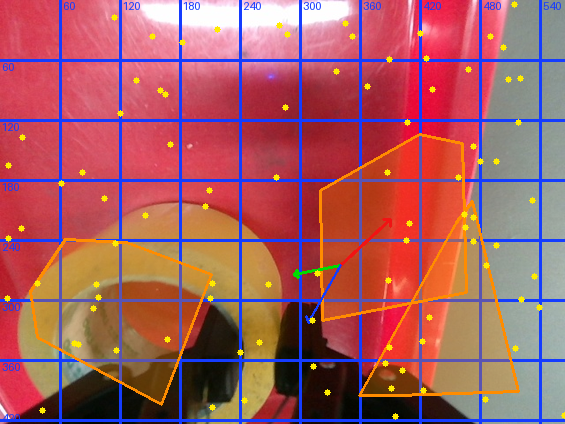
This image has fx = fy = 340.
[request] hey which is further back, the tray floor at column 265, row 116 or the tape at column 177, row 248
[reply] The tray floor
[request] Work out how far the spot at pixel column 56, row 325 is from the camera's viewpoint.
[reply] About 0.130m
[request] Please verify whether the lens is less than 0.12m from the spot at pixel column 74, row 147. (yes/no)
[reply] No
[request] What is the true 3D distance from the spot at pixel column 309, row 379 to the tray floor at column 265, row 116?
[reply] About 0.114m
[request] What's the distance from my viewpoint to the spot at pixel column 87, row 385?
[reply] About 0.096m
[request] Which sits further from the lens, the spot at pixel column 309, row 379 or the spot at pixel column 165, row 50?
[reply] The spot at pixel column 165, row 50
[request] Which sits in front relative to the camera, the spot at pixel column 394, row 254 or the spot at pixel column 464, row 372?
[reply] The spot at pixel column 394, row 254
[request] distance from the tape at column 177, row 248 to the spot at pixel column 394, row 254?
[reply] About 0.119m
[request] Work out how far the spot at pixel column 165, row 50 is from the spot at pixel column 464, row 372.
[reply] About 0.266m
